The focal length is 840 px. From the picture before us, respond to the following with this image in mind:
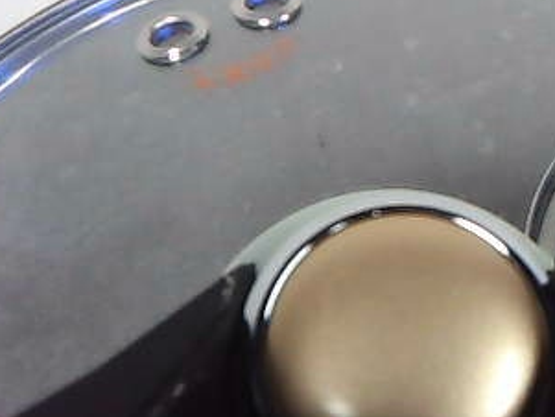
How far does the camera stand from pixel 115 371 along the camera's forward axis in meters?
0.101

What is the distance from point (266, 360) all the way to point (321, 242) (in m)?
0.017

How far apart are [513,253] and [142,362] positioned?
4.9cm

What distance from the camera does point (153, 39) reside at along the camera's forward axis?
21.5 cm

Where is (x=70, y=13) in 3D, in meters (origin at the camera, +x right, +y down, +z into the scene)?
(-0.048, -0.046, 0.203)

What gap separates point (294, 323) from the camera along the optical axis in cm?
11.1

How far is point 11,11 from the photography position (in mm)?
854

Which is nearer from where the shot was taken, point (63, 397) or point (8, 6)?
point (63, 397)

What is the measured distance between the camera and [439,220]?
0.113 metres

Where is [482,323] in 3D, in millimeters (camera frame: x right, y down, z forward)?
(26, 15, 105)

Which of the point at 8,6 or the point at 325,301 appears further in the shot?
the point at 8,6

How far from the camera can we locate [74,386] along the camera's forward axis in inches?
3.87

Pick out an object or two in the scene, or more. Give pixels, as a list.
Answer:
- chrome-rimmed round glass lid (260,119)

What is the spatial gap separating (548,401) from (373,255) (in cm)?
2.9

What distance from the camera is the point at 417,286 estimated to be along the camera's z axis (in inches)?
4.25

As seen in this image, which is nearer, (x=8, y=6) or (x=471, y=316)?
(x=471, y=316)

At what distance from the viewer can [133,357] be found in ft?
0.342

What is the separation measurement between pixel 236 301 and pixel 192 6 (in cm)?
11.2
